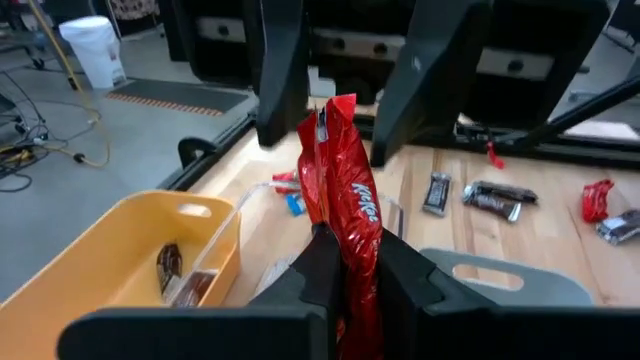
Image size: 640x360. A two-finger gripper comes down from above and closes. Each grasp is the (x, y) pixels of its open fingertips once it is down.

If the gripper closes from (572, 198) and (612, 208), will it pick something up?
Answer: Yes

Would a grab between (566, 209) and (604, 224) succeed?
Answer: No

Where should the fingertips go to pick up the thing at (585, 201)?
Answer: [[572, 197], [613, 209]]

